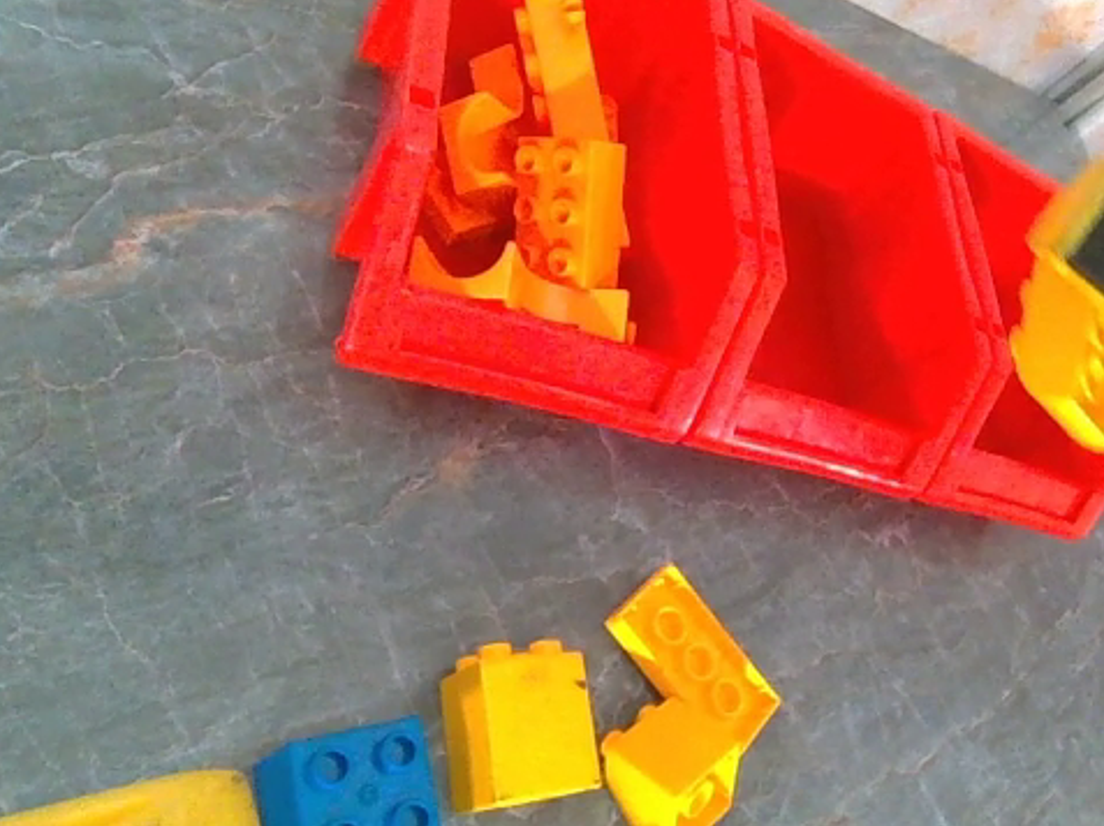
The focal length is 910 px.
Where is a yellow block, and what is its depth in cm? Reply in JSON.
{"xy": [667, 630], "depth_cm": 31.1}
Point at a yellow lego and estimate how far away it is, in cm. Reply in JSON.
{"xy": [519, 716], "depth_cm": 24.7}
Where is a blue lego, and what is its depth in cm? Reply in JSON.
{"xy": [350, 799], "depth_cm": 21.0}
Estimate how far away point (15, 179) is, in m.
0.254
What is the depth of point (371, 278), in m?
0.251
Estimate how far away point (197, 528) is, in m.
0.247
